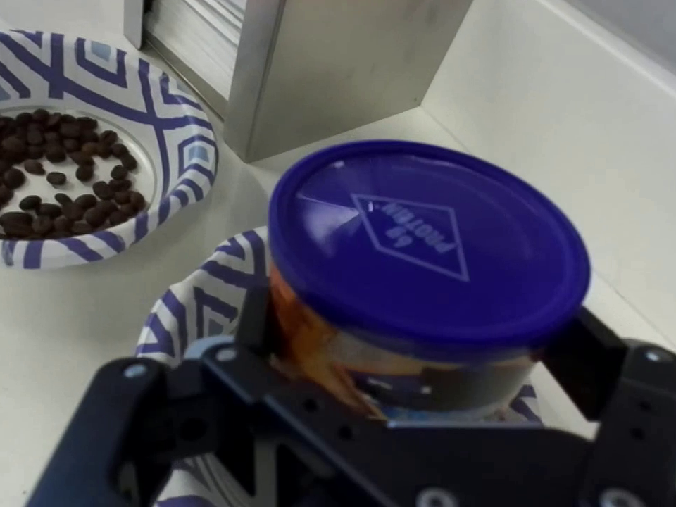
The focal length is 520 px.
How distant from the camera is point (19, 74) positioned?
251 mm

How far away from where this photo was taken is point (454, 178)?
15.5 cm

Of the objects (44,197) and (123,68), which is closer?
(44,197)

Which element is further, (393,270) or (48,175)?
(48,175)

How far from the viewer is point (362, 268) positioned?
0.12m

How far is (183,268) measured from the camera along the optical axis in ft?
0.77

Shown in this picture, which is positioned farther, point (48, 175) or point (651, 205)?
point (651, 205)

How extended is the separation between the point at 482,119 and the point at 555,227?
0.24 metres

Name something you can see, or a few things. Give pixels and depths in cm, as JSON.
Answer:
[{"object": "similar striped bowl", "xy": [182, 141], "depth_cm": 25.0}]

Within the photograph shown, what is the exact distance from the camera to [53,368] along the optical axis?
0.19 meters

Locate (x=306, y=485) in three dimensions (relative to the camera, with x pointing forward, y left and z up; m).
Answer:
(0.085, 0.005, -0.039)

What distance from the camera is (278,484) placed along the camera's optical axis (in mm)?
101

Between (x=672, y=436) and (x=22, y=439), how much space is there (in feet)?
0.60

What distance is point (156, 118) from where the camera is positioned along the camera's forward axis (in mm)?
264

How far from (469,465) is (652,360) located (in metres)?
0.06

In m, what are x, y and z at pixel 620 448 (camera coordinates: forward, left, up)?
(0.083, -0.044, -0.030)

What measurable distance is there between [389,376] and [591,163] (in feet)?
0.84

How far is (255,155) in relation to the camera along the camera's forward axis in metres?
0.30
